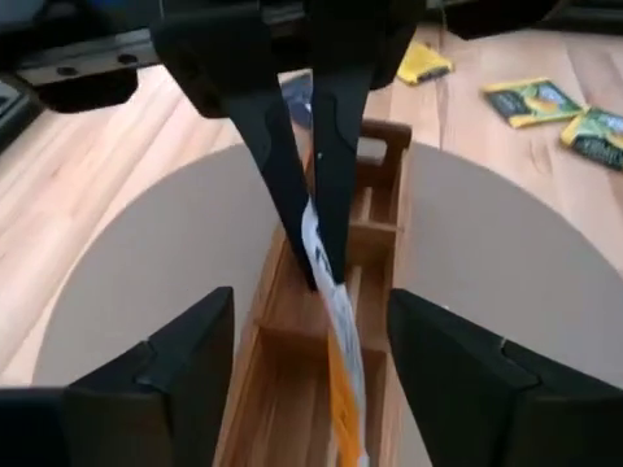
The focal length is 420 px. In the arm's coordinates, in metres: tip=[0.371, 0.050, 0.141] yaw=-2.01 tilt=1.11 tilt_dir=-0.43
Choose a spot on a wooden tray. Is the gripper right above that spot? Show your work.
Wooden tray: at (275, 433)
Spot straight below the gripper: (313, 310)
Error right in the image ≈ -0.013 m
Error up in the image ≈ 0.014 m (measured in the arm's xy plane; from this camera angle, the point appears below the landing spot)
Image right, in the arm's axes = (cos(yaw), sin(yaw)) = (cos(-2.01), sin(-2.01)) = (-0.425, -0.905)
Image up, in the arm's axes = (-sin(yaw), cos(yaw)) = (0.905, -0.425)
Move = error right * image right + error up * image up = -0.013 * (-0.425, -0.905) + 0.014 * (0.905, -0.425) = (0.018, 0.006) m
New position = tip + move = (0.371, 0.050) + (0.018, 0.006) = (0.389, 0.056) m
Length of the move = sqrt(0.018^2 + 0.006^2) = 0.019 m
Lined up (within 0.02 m)? 0.019 < 0.02, so yes
